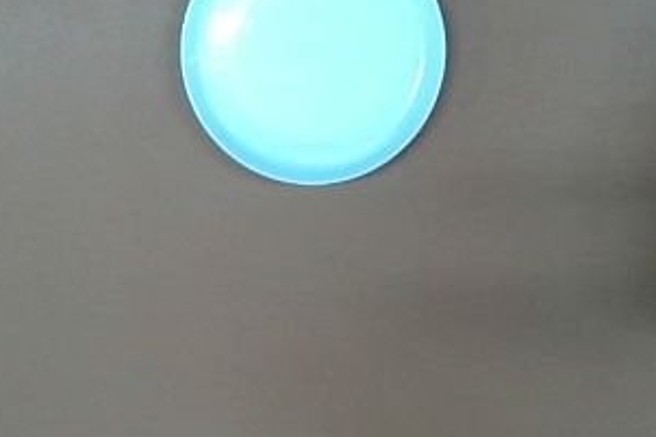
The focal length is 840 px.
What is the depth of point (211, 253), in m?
0.632
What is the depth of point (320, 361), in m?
0.643
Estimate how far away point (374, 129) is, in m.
0.608
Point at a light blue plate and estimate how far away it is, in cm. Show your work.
Location: (313, 40)
Opposite edges: (181, 51), (444, 51)
Apparent size = 444 - 181 = 263 px
Actual size ≈ 18.5 cm
Distance from the camera = focal length · actual size / apparent size = 840 · 18.5 / 263 = 59.1 cm
